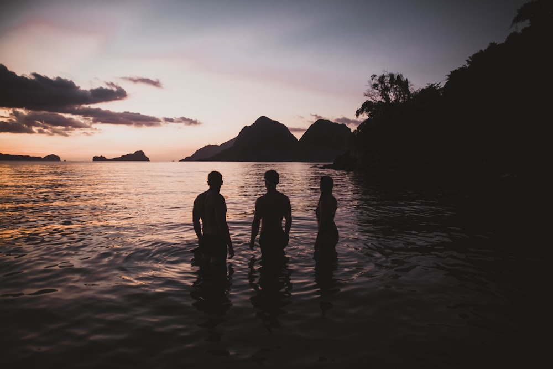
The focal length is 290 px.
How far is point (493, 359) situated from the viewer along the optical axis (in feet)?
14.2

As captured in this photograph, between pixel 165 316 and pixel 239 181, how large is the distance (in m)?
45.4

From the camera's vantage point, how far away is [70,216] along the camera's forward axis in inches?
677

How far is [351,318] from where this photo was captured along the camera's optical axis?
5.58 metres

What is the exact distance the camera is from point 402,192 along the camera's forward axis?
96.2 ft

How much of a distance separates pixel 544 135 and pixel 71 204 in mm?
47877

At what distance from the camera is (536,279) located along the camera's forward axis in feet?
24.6

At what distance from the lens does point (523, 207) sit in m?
19.0

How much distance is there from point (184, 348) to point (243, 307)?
5.11ft

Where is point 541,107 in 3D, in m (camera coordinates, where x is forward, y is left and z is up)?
(32.62, -29.45, 8.54)

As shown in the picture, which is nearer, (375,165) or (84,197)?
(84,197)

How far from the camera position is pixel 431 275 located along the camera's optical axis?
7816 mm

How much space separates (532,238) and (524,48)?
3488 centimetres

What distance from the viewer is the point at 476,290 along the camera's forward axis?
6.85 meters

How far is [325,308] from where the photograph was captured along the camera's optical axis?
598 cm

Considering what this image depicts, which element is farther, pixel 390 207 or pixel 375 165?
pixel 375 165

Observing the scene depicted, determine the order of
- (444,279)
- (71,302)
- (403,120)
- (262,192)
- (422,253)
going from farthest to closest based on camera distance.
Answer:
(403,120) → (262,192) → (422,253) → (444,279) → (71,302)

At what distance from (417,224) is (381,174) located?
157ft

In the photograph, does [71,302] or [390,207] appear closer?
[71,302]

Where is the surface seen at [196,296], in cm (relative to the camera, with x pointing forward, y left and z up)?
(655, 178, -250)

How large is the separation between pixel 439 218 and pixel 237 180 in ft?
141

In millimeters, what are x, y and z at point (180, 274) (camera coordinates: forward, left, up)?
(7984, 2608, -2435)

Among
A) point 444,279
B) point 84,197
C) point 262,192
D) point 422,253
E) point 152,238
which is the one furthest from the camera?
point 262,192
